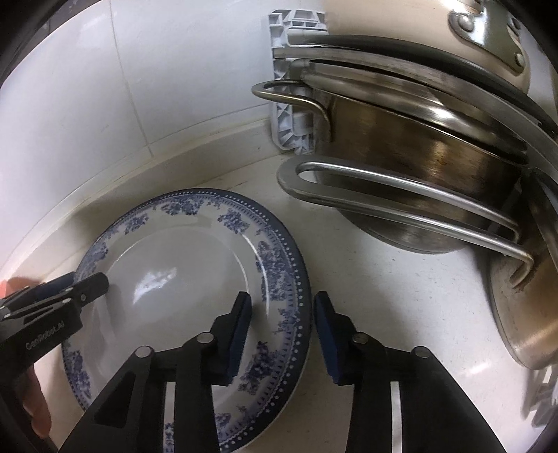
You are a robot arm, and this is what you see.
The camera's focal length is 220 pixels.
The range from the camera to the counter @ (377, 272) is 0.138 m.
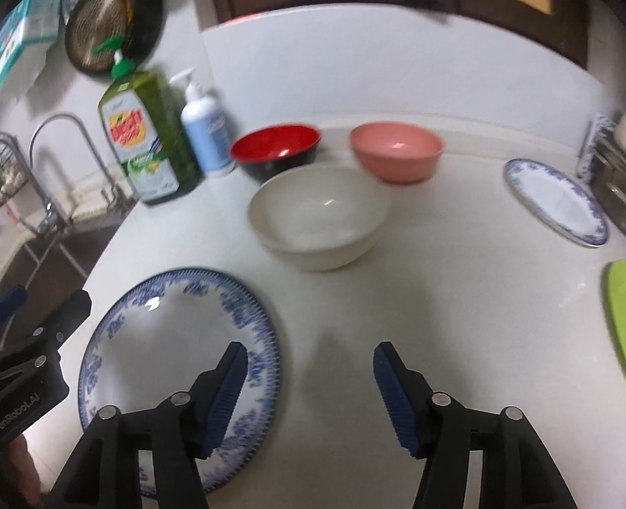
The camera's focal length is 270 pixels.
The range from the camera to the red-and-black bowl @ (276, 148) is 0.369 m.
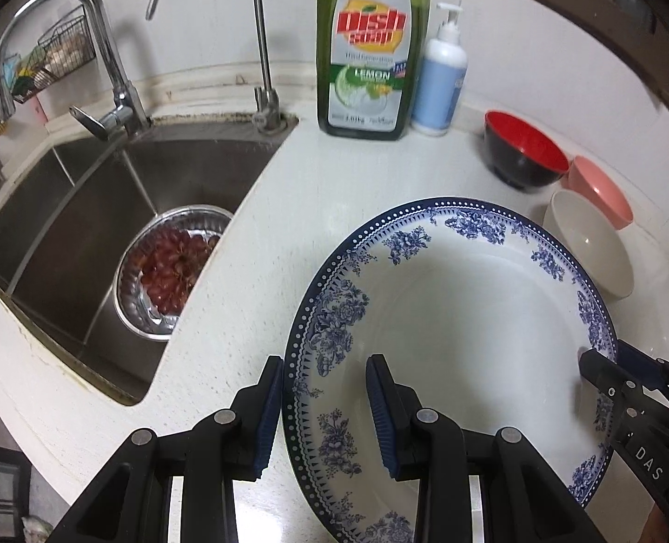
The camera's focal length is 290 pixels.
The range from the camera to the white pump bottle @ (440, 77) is 0.257 m.
